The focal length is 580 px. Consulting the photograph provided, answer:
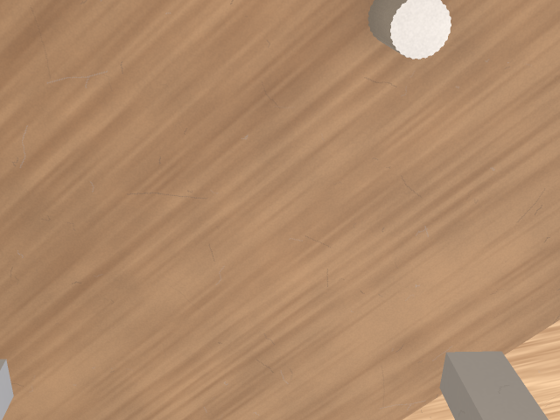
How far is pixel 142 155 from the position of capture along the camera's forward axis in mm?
218

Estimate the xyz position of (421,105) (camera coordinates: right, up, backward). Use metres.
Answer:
(0.053, 0.039, -0.219)

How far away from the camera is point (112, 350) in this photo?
254 millimetres

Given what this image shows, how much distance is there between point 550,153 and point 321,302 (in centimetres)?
11.0

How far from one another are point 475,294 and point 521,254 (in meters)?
0.026

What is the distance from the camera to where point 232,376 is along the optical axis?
0.870 feet

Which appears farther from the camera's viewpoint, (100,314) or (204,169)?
(100,314)

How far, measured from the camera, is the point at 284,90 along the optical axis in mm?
212

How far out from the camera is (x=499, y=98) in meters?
0.221

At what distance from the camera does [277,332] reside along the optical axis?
257mm

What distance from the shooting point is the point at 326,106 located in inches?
8.51

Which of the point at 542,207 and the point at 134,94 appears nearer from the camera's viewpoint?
the point at 134,94

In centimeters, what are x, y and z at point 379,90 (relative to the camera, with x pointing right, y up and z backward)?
(3.7, 4.4, -21.5)

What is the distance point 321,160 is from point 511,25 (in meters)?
0.083

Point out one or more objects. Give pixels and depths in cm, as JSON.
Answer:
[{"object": "cap", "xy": [410, 25], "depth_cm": 17.7}]

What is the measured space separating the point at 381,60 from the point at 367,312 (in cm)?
10.9

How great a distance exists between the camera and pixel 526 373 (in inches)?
11.01
